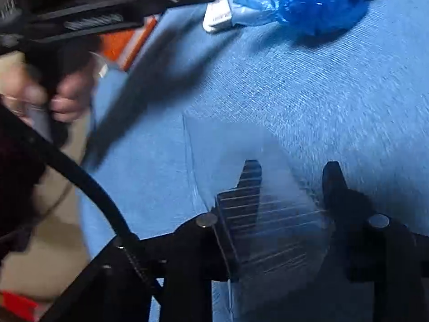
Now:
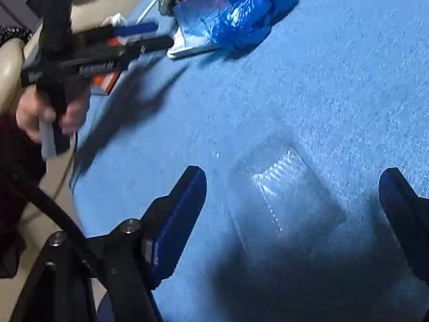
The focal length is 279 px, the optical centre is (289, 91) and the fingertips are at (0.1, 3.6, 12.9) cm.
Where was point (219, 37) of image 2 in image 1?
[292, 13]
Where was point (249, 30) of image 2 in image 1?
[342, 8]
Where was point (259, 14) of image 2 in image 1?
out of view
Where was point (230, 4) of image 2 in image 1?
out of view
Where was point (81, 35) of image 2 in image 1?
out of view
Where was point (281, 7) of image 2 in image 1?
out of view
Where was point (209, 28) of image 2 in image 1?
out of view
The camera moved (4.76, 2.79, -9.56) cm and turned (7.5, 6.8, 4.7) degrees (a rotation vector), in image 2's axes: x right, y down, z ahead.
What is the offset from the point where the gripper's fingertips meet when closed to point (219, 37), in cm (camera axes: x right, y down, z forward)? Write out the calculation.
In image 1: (292, 13)
Lens distortion: too large to triangulate
Depth ≈ 26.1 cm
Right of the camera ≈ -6.8 cm
Down from the camera ≈ -5.2 cm
Offset = (right, down, depth) - fingertips = (-6.8, -5.2, 26.1) - (0.1, 3.6, 12.9) = (-6.9, -8.8, 13.2) cm
Would the fingertips close on that exact spot? no
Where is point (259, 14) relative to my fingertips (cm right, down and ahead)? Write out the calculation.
In image 1: out of view, so can't triangulate
Depth ≈ 26.4 cm
Right of the camera ≈ -2.9 cm
Down from the camera ≈ -7.5 cm
Offset = (right, down, depth) - fingertips = (-2.9, -7.5, 26.4) - (0.1, 3.6, 12.9) = (-3.0, -11.1, 13.5) cm
Would the fingertips close on that exact spot? no
